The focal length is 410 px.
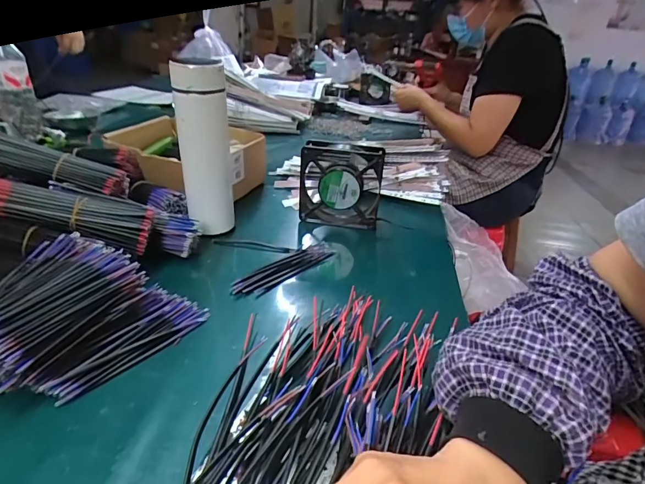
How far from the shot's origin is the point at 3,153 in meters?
0.483

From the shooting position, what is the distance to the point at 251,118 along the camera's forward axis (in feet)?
3.477

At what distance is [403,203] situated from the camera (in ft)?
2.269

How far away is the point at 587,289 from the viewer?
31.0cm

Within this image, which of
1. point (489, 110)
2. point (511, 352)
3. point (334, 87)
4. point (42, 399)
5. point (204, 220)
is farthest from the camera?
point (334, 87)

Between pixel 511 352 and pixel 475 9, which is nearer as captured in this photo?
pixel 511 352

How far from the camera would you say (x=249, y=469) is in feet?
0.906

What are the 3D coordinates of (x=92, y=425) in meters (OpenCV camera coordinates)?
(-0.174, 0.139, 0.308)

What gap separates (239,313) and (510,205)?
3.267 feet

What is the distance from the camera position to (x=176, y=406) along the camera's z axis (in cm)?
33.1

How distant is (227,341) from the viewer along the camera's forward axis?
0.402 m

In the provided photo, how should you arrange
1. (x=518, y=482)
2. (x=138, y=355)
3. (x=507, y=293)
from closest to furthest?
1. (x=518, y=482)
2. (x=138, y=355)
3. (x=507, y=293)

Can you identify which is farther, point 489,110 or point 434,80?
point 434,80

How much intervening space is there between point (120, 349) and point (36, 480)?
0.382 feet

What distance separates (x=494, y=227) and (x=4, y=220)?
1161 millimetres

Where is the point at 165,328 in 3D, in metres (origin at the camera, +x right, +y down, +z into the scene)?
(-0.155, 0.085, 0.402)

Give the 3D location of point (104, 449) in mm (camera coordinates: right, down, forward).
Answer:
(-156, 148, 291)

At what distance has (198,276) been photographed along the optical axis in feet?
1.582

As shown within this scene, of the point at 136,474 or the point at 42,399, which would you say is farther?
the point at 42,399

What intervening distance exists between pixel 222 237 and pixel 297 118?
629 mm

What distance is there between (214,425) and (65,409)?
11.8 cm

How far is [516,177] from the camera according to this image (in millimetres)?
1125

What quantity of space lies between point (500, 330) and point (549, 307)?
0.046m
